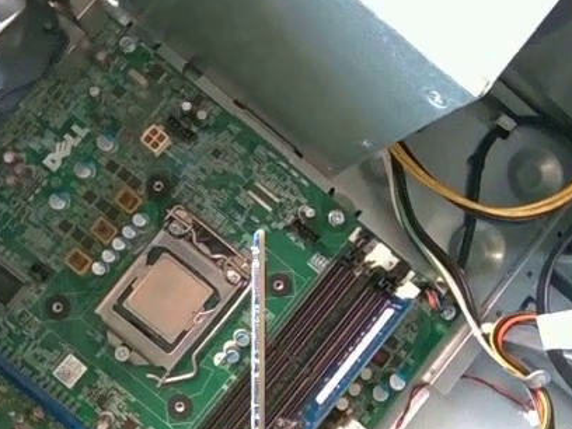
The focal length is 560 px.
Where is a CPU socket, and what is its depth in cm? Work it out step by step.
Pixel: (175, 293)
Edges: (131, 349), (217, 237)
Size in the image = √((217 − 131)² + (349 − 237)²) = 141 px
Actual size ≈ 6.7 cm
Depth = focal length × actual size ÷ size in the image = 560 × 6.7 ÷ 141 = 26.6 cm
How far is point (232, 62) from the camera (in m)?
0.236
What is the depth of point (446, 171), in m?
0.289
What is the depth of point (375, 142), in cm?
20.1
